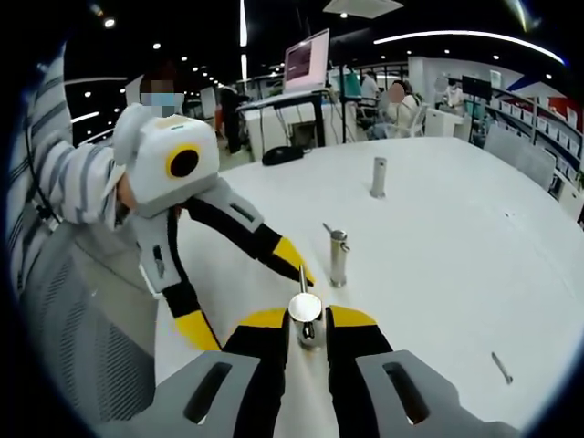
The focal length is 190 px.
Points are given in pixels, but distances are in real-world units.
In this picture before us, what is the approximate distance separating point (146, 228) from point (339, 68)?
1.925 m

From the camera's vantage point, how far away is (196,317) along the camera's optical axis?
104 millimetres

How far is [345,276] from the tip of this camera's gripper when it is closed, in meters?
0.067

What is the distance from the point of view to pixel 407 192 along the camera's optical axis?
30.7 centimetres

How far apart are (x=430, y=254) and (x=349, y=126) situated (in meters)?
2.010

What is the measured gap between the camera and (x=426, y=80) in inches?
124.95

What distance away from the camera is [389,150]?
1.632ft

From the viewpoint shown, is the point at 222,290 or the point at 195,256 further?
the point at 195,256

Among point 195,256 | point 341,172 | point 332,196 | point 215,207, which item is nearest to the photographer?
point 215,207

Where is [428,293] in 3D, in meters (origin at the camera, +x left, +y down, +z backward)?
(-0.129, 0.071, -0.157)

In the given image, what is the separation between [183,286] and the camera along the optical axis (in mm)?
108

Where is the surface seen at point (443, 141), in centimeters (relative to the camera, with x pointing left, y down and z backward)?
(-60.1, -34.2, -60.1)

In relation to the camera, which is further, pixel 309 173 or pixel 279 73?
pixel 279 73

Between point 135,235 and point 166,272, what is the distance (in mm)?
39

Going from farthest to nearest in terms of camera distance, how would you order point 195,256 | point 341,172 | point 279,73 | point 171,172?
point 279,73 → point 341,172 → point 195,256 → point 171,172

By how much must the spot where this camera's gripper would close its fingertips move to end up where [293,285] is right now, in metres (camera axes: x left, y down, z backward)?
(0.012, 0.002, -0.066)

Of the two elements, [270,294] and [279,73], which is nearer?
[270,294]

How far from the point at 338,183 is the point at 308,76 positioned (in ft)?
1.674

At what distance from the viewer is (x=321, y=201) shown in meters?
0.311

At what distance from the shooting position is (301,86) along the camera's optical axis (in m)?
0.613

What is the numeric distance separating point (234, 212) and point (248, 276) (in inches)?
3.23

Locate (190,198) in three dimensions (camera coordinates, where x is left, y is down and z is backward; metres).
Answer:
(0.095, -0.021, -0.146)

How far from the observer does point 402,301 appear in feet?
0.515

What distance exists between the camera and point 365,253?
0.699 ft

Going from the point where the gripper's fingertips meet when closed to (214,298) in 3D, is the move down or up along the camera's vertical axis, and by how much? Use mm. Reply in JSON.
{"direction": "down", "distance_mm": 20}

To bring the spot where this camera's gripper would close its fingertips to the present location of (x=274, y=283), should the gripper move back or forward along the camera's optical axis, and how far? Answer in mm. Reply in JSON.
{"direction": "forward", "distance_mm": 70}

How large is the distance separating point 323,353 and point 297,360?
0.022 meters
